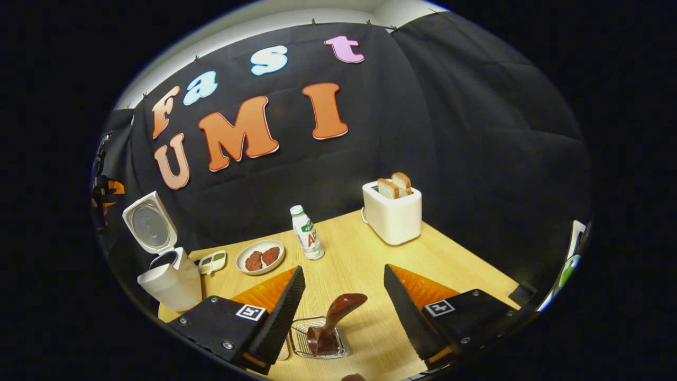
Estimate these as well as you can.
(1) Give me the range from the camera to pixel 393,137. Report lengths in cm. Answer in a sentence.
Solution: Measured from the camera, pixel 393,137 is 75.2 cm away.
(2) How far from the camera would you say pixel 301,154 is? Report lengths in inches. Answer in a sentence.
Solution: The camera sees pixel 301,154 at a depth of 27.7 in.
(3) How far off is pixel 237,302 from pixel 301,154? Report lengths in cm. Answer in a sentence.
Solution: A string stretched from pixel 301,154 to pixel 237,302 would measure 69.9 cm.
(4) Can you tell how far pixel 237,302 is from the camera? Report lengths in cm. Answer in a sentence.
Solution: Seen from the camera, pixel 237,302 lies at a depth of 6.8 cm.
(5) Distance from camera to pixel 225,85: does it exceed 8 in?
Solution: Yes.
